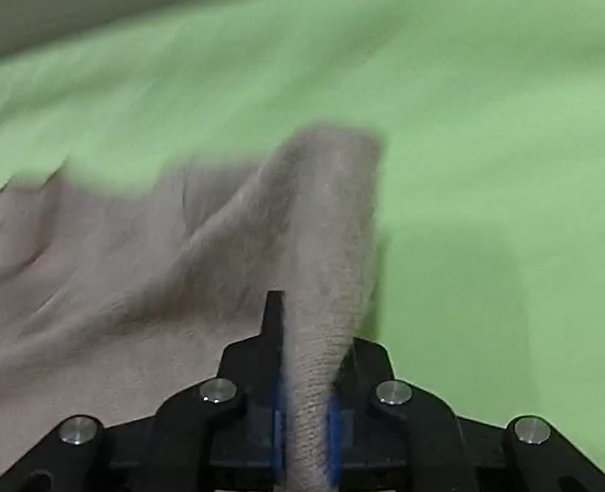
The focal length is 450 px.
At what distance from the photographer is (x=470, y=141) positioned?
0.570 feet

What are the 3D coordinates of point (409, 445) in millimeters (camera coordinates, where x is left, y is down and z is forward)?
(-18, 34, 70)

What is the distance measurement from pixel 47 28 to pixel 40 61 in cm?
2.5

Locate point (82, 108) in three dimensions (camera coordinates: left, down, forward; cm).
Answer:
(13.2, -7.9, 24.0)

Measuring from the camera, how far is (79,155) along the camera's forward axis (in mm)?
228

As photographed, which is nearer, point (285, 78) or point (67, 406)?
point (67, 406)

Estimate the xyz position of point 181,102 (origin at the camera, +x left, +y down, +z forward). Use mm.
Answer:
(63, -74, 222)

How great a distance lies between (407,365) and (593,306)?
0.222 feet

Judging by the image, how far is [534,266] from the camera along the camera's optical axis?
14.4 centimetres

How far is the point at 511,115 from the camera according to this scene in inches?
6.80

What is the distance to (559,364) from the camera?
12.7 centimetres

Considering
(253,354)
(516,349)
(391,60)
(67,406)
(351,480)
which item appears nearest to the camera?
(351,480)

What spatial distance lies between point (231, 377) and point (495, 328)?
9.4 cm

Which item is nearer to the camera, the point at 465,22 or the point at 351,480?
the point at 351,480

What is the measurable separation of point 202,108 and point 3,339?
155 mm

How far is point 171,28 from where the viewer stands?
22.6 cm

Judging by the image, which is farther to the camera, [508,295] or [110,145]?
[110,145]

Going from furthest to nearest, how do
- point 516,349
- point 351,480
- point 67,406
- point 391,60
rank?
1. point 391,60
2. point 67,406
3. point 516,349
4. point 351,480

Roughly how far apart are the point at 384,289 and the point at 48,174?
19.3cm

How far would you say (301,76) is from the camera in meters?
0.21

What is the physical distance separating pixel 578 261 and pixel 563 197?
0.03 meters

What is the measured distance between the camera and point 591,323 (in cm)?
12.8

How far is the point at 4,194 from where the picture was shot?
0.731 ft
